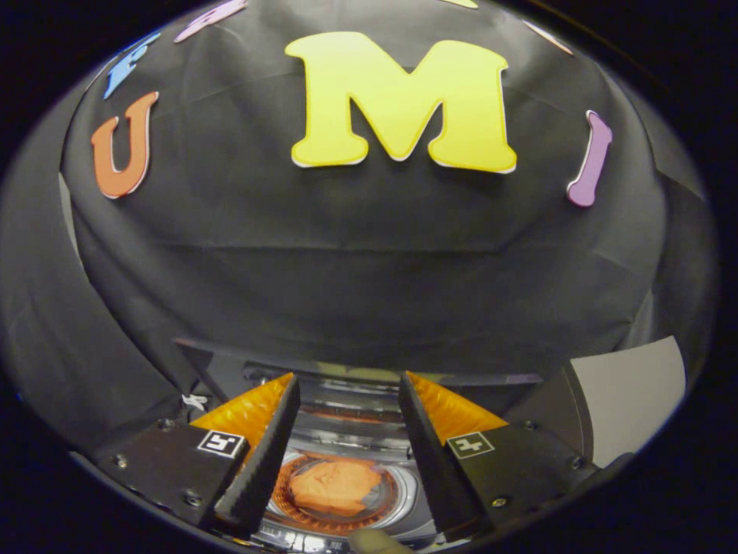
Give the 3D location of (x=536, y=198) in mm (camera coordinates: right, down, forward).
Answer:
(320, -169, 365)

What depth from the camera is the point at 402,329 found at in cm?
60.2

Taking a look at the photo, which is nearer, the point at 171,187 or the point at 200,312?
the point at 171,187

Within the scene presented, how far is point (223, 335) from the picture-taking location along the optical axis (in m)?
0.67

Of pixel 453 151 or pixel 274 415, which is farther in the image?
pixel 453 151

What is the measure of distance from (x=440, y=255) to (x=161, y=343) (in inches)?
40.77

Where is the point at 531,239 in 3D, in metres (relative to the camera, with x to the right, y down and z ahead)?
(0.337, -0.089, 0.426)

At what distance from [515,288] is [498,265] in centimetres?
10.7

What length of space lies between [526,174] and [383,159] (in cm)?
25.9

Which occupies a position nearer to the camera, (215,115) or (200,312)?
(215,115)

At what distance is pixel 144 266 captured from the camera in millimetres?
482

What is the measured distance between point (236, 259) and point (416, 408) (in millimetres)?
492

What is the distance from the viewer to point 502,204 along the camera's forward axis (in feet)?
1.25

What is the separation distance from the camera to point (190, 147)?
11.76 inches

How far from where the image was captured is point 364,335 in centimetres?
61.7

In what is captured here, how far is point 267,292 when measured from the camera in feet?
1.74

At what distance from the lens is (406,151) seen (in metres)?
0.32
